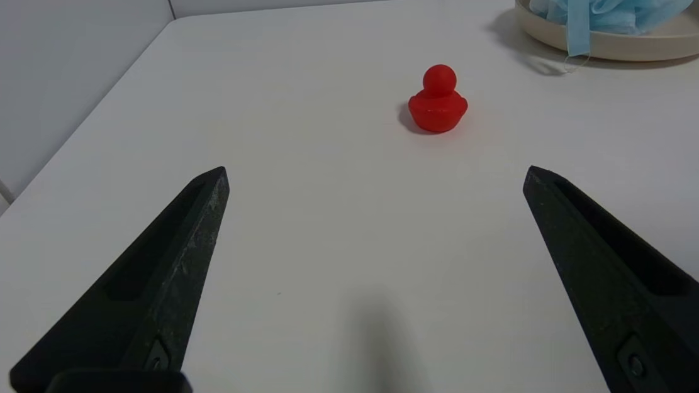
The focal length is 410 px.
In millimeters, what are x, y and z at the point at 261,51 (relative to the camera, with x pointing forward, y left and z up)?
(492, 109, 180)

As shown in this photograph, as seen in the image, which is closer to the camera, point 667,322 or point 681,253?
point 667,322

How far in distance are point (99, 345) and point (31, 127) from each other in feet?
1.208

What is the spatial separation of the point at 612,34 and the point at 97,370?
1.556 feet

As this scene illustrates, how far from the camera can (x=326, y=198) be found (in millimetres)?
299

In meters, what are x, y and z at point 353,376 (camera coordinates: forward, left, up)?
(0.209, -0.002, -0.091)

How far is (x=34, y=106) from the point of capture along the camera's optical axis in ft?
1.129

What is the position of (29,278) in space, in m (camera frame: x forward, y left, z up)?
(0.259, 0.208, -0.053)

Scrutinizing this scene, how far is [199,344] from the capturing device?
0.732ft

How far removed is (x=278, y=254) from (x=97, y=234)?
135mm

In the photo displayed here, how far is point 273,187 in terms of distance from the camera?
1.015 feet

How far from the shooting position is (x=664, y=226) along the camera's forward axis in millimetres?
264

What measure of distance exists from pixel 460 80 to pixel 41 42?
0.393 metres

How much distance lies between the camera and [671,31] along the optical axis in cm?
46.0

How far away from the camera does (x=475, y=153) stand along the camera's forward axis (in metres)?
0.327

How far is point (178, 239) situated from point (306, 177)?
0.226 m

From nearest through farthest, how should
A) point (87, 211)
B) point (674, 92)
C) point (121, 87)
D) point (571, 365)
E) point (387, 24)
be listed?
point (571, 365)
point (87, 211)
point (674, 92)
point (121, 87)
point (387, 24)

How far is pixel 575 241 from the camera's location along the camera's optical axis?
0.336 ft

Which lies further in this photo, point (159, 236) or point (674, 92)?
point (674, 92)

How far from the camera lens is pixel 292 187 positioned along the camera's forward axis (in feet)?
1.011

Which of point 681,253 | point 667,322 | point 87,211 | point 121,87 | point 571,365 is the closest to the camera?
point 667,322

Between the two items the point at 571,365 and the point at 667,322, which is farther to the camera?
the point at 571,365

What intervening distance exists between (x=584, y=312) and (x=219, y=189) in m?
0.102
